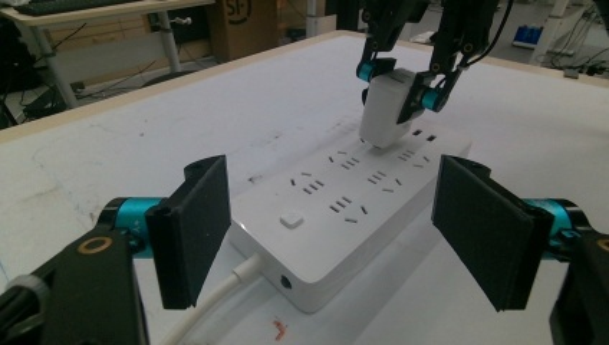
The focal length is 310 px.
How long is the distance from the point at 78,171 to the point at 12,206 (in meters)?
0.054

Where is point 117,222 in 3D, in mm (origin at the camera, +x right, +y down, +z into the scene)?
(-48, 13, 79)

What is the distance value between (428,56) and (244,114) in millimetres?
389

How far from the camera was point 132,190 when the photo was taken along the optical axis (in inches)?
10.61

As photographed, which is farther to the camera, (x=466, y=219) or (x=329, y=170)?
(x=329, y=170)

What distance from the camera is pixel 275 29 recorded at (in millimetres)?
2870

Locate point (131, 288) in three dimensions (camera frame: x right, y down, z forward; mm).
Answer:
(-30, 20, 53)

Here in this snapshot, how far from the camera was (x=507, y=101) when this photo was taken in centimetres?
42.2

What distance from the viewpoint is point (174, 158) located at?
1.012 feet

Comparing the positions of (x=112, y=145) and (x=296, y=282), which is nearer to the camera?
(x=296, y=282)

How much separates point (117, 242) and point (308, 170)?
0.596 feet

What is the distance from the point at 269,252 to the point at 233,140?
186 mm

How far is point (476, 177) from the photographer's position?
8.7cm

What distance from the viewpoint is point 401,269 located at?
0.672ft

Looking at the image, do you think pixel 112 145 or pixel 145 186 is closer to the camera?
pixel 145 186

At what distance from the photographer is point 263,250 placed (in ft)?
0.601

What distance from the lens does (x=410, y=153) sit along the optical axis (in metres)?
0.262

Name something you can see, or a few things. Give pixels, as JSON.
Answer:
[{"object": "cord", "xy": [220, 295]}]
